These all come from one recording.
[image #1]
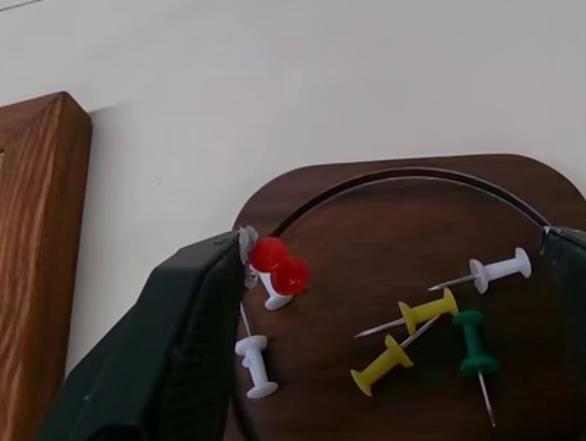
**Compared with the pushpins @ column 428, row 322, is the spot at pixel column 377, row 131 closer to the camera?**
no

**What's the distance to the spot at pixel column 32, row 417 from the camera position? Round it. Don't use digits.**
six inches

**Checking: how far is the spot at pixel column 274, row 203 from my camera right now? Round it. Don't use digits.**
six inches

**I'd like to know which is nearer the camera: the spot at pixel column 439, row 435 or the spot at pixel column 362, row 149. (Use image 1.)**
the spot at pixel column 439, row 435

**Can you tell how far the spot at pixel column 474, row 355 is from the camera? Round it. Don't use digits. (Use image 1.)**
five inches

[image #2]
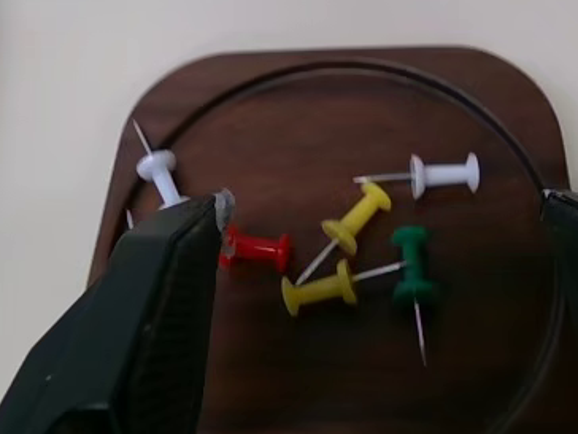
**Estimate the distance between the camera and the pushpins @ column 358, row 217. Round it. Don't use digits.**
five inches

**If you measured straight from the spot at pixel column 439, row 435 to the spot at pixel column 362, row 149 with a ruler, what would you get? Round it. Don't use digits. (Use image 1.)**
three inches

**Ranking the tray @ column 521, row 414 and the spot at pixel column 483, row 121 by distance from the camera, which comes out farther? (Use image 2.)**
the spot at pixel column 483, row 121

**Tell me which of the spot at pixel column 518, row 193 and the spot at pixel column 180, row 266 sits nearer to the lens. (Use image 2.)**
the spot at pixel column 180, row 266

